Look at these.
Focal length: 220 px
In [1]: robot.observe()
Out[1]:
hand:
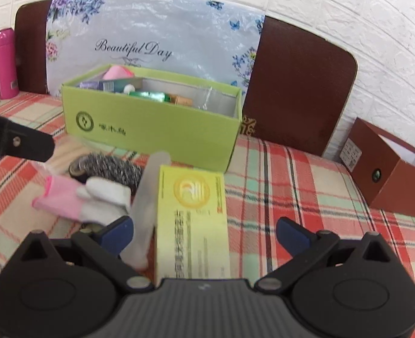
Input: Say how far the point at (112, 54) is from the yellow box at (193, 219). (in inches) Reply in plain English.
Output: Taking depth into account, the point at (112, 54) and the yellow box at (193, 219) are 15.2 in apart.
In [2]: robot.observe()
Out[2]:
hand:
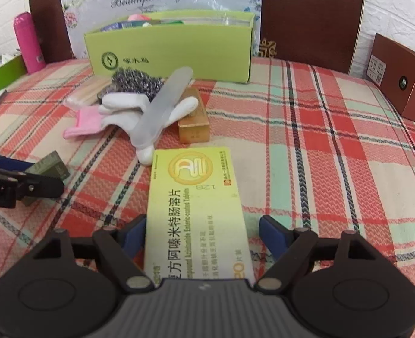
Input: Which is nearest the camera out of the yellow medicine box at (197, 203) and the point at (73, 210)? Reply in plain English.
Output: For the yellow medicine box at (197, 203) versus the point at (73, 210), closer to the camera is the yellow medicine box at (197, 203).
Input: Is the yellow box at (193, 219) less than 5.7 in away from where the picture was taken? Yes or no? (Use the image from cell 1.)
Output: no
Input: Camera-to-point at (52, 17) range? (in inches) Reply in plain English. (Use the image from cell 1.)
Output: Looking through the camera, the point at (52, 17) is about 13.2 in away.
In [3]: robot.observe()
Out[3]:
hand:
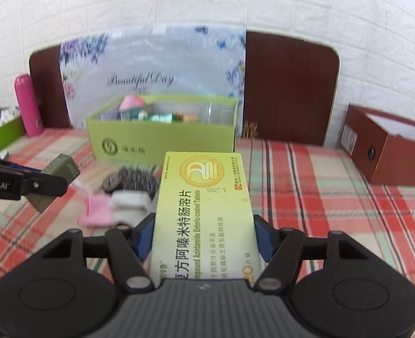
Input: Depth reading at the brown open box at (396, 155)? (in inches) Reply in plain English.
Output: The brown open box at (396, 155) lies at roughly 12.2 in from the camera.
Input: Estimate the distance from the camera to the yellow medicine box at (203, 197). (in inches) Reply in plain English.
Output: The scene depth at the yellow medicine box at (203, 197) is 5.7 in.
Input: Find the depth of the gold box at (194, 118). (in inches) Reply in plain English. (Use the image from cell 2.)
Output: From the lens, the gold box at (194, 118) is about 8.6 in away.
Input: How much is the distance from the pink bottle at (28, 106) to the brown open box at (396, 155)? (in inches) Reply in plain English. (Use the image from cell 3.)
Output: Measured point to point, the pink bottle at (28, 106) and the brown open box at (396, 155) are 36.4 in apart.
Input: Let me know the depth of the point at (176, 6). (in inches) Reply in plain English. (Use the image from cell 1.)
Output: The camera is separated from the point at (176, 6) by 13.0 in.
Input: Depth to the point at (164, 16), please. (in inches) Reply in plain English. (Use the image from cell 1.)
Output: The estimated depth of the point at (164, 16) from the camera is 13.5 in.
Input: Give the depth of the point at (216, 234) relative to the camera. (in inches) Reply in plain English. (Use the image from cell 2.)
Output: By my estimate, the point at (216, 234) is 4.9 in from the camera.
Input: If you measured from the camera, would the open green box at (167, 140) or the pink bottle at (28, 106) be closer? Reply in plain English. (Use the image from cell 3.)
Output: Measured from the camera, the closer of the open green box at (167, 140) and the pink bottle at (28, 106) is the open green box.
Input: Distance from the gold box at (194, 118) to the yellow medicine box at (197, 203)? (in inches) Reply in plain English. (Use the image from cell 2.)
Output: The 3D distance between the yellow medicine box at (197, 203) and the gold box at (194, 118) comes to 4.2 in.
